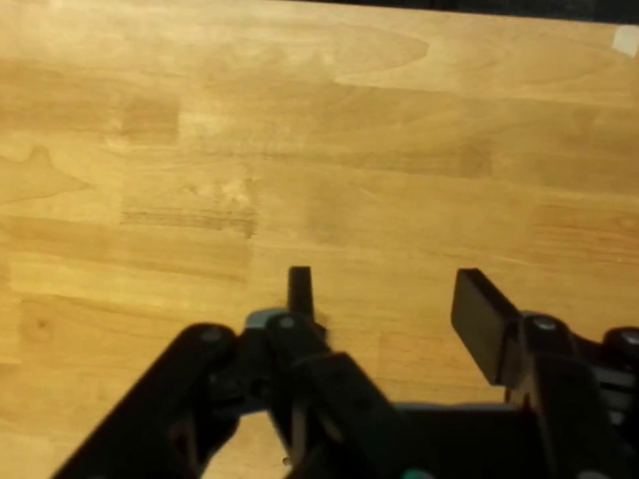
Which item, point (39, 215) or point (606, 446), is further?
point (39, 215)

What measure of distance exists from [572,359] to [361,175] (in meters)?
0.369

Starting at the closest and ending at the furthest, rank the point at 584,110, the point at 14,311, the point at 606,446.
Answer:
the point at 606,446 < the point at 584,110 < the point at 14,311

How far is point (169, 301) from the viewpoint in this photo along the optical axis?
0.479 metres

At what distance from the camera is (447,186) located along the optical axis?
1.515ft

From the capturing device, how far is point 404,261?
46.9cm

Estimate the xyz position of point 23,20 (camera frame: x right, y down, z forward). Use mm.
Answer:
(-284, -211, 456)

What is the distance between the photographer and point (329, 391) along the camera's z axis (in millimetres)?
91

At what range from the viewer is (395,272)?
47.1cm

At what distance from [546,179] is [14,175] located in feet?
1.673

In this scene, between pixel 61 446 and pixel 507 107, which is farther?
pixel 61 446

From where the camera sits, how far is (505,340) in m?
0.133

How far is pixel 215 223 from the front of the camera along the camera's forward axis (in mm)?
470

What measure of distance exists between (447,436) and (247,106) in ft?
1.357

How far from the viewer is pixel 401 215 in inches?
18.31

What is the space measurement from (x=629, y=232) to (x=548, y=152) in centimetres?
10.4

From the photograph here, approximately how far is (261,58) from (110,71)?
0.477ft

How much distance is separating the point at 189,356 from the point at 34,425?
0.502 meters

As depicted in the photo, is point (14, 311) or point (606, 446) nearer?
point (606, 446)

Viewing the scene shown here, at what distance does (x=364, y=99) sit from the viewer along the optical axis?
0.456 m

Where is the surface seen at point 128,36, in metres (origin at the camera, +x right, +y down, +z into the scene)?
(-0.181, -0.193, 0.455)

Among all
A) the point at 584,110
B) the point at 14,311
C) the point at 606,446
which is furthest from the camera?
the point at 14,311

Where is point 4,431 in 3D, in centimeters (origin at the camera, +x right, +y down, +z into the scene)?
(-33.1, 20.3, 49.7)
